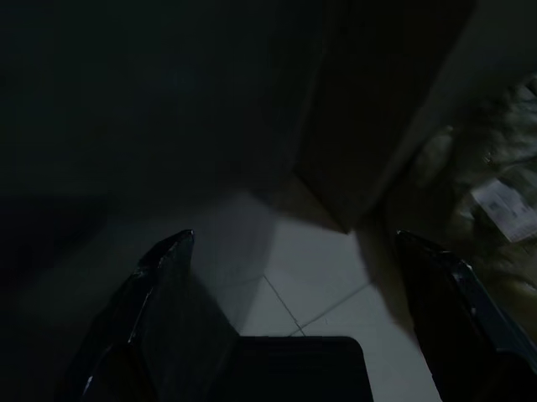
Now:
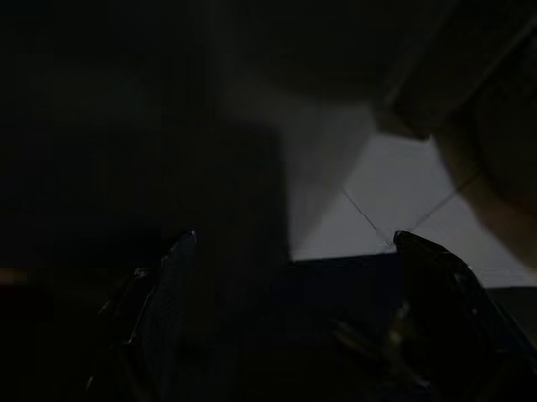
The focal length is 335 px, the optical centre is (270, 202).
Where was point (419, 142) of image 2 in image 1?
[343, 236]
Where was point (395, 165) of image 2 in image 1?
[316, 254]
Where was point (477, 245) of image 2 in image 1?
[386, 334]
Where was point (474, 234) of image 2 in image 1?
[384, 323]
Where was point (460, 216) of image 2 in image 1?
[371, 305]
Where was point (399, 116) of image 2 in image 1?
[328, 211]
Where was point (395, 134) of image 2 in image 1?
[321, 226]
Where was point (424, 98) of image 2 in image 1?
[343, 197]
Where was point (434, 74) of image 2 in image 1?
[348, 178]
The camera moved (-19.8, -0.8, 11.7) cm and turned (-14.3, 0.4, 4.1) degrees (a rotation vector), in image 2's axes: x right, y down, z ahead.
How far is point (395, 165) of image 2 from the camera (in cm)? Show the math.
In image 1: (316, 254)
Lens distortion: small
With the camera's turn undone = (316, 254) rotated by (14.3, -0.4, -4.1) degrees = (314, 167)
Disparity in x = 314 - 395 = -81 px
Pixels from centre = 314 - 270 = 44 px
Depth = (focal length * move right - pixels from centre * move ahead) / disparity = (335 * (-19.8) - 44 * 11.7) / (-81) = (-6633 - 514.8) / (-81) = -7147.8 / (-81) = 88.2 cm
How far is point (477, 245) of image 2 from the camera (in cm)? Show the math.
In image 1: (386, 334)
Lens distortion: small
With the camera's turn undone = (386, 334) rotated by (14.3, -0.4, -4.1) degrees = (382, 236)
Disparity in x = 382 - 477 = -95 px
Pixels from centre = 382 - 270 = 112 px
Depth = (focal length * move right - pixels from centre * move ahead) / disparity = (335 * (-19.8) - 112 * 11.7) / (-95) = (-6633 - 1310.4) / (-95) = -7943.4 / (-95) = 83.6 cm
